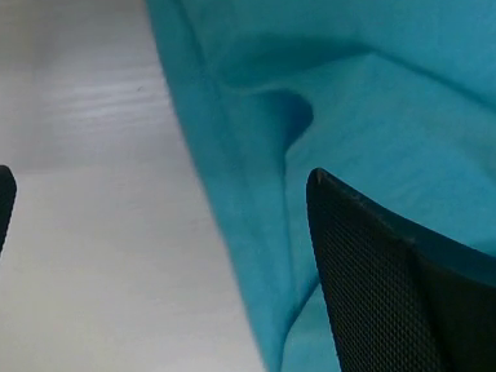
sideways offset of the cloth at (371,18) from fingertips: right by 7.1 centimetres
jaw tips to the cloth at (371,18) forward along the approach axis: 5.3 centimetres
